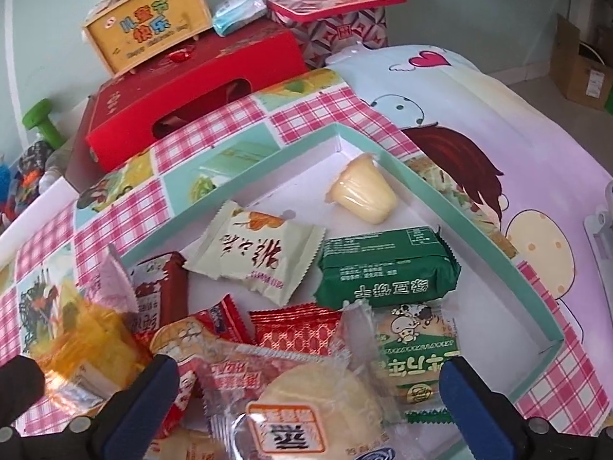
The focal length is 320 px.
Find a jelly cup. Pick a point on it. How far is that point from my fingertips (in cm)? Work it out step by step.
Where the fingertips would meet: at (309, 352), depth ≈ 12.9 cm
Jelly cup: at (365, 191), depth ≈ 20.1 cm
Ahead = object depth - fingertip depth = 20.1 - 12.9 = 7.2 cm
Right of the fingertips ≈ 3.8 cm
Down from the fingertips ≈ -8.5 cm
Distance = sqrt(ahead^2 + right^2 + down^2) = sqrt(7.2^2 + 3.8^2 + (-8.5)^2) = 11.8 cm
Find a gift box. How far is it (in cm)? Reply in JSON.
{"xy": [198, 93], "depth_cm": 37.6}
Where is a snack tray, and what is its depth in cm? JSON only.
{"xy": [497, 258], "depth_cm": 16.3}
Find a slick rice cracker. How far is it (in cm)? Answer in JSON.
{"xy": [301, 422], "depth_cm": 11.3}
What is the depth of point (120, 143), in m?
0.368
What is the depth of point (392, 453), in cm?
11.3
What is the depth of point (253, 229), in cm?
21.9
